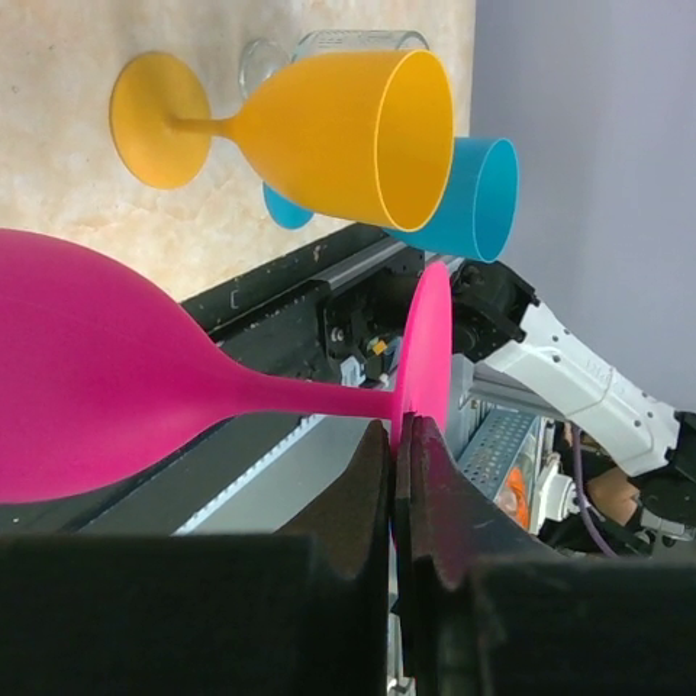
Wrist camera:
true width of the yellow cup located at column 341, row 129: 7.3 cm.
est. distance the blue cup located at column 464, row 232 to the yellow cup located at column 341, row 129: 14.0 cm.
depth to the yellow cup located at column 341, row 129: 26.9 cm.
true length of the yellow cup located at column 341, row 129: 11.0 cm.
